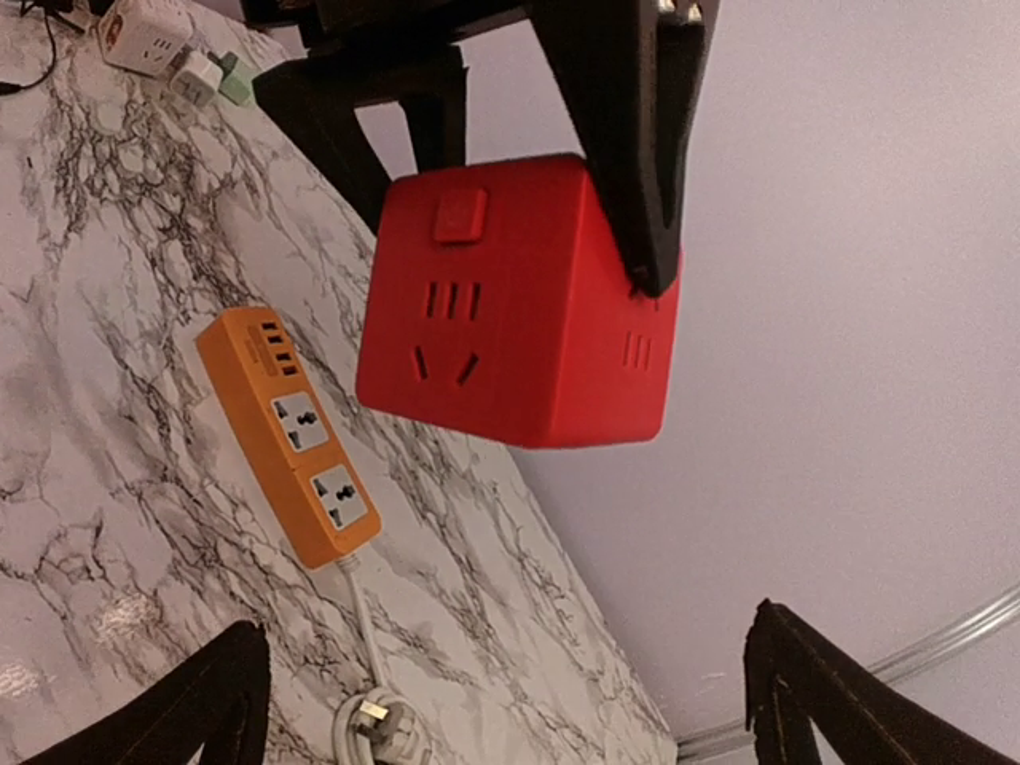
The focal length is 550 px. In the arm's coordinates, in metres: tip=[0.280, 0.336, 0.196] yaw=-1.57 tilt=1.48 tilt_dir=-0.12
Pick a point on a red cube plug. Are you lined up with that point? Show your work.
Red cube plug: pixel (512, 333)
Spot straight below the gripper: (128, 733)
Error right in the picture ≈ -0.033 m (measured parallel to the ground, though from here the point appears right of the landing spot)
Error up in the picture ≈ 0.045 m
Picture right, in the arm's axes = (cos(yaw), sin(yaw)) = (cos(-1.57), sin(-1.57)) = (0.001, -1.000)
Picture up, in the arm's axes = (-sin(yaw), cos(yaw)) = (1.000, 0.001)
Move = error right × picture right + error up × picture up = -0.033 × (0.001, -1.000) + 0.045 × (1.000, 0.001) = (0.045, 0.033) m
Target = tip + move = (0.280, 0.336) + (0.045, 0.033) = (0.325, 0.369) m
Distance to move = √(0.045² + 0.033²) = 0.056 m
Lined up (within 0.02 m)? 0.056 ≥ 0.02, so no
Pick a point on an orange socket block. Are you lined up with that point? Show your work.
Orange socket block: pixel (309, 482)
Spot straight below the gripper: (128, 733)
Error right in the picture ≈ 0.032 m
Error up in the picture ≈ 0.160 m
Picture right, in the arm's axes = (cos(yaw), sin(yaw)) = (cos(-1.57), sin(-1.57)) = (0.001, -1.000)
Picture up, in the arm's axes = (-sin(yaw), cos(yaw)) = (1.000, 0.001)
Move = error right × picture right + error up × picture up = 0.032 × (0.001, -1.000) + 0.160 × (1.000, 0.001) = (0.160, -0.032) m
Target = tip + move = (0.280, 0.336) + (0.160, -0.032) = (0.440, 0.304) m
Distance to move = √(0.160² + (-0.032)²) = 0.163 m
Lined up (within 0.02 m)? 0.163 ≥ 0.02, so no
